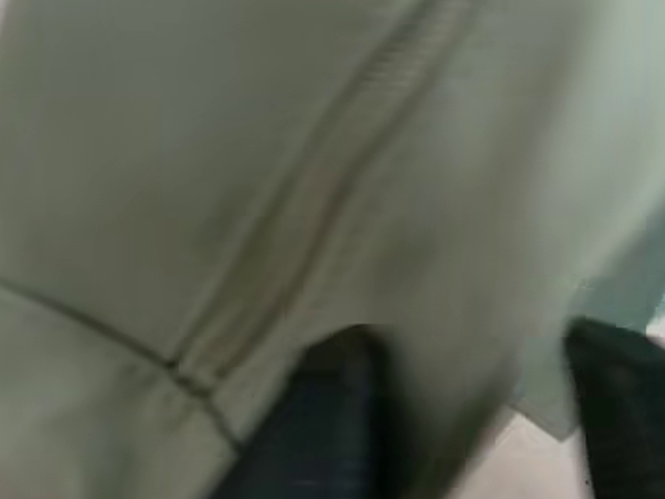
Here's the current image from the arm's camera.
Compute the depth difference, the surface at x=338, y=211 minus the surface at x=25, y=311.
-28 millimeters
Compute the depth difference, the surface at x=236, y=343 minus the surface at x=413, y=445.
20 millimeters
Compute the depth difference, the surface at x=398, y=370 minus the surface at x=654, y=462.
25 millimeters
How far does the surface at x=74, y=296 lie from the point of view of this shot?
119 millimeters
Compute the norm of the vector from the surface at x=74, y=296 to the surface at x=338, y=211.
48 millimeters
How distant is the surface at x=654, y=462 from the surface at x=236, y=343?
61 millimeters
